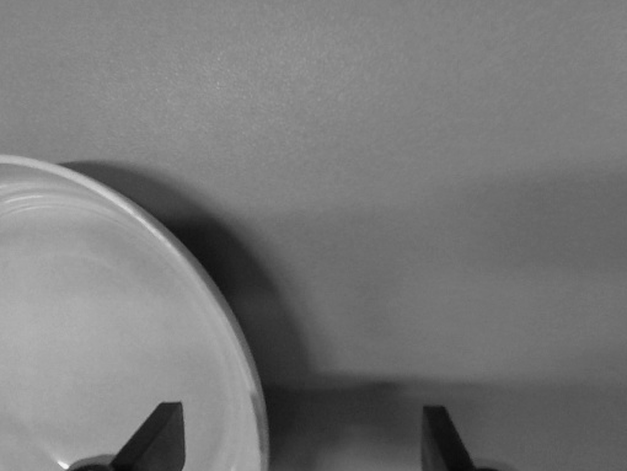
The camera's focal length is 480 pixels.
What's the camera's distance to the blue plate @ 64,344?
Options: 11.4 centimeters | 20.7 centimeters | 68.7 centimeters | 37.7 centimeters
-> 20.7 centimeters
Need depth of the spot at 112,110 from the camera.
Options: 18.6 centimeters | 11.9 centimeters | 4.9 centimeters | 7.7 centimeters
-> 18.6 centimeters
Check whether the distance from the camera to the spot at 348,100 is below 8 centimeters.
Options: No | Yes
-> No
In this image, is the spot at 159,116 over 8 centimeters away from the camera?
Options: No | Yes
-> Yes
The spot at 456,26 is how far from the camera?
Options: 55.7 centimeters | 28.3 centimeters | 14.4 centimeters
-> 14.4 centimeters
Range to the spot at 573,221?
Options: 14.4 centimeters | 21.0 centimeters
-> 14.4 centimeters
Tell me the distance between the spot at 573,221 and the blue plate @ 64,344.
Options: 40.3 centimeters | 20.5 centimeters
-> 20.5 centimeters
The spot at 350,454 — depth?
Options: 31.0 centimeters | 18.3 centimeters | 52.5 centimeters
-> 18.3 centimeters
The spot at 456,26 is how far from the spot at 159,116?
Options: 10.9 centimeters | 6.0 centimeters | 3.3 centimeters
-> 10.9 centimeters
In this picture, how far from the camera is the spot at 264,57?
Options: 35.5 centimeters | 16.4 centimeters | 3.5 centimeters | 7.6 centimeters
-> 16.4 centimeters
